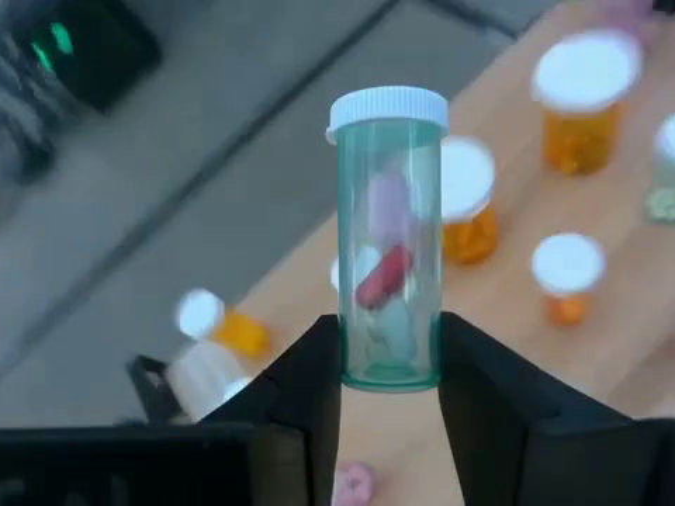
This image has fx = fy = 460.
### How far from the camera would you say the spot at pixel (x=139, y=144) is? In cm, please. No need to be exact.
approx. 218 centimetres

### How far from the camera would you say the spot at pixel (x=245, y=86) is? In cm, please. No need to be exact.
approx. 205 centimetres

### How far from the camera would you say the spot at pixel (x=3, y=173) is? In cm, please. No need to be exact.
approx. 256 centimetres

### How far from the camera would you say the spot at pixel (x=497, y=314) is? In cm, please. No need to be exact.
approx. 25 centimetres

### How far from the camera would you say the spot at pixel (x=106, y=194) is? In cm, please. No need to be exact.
approx. 211 centimetres

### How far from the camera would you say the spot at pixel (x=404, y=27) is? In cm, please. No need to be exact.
approx. 181 centimetres

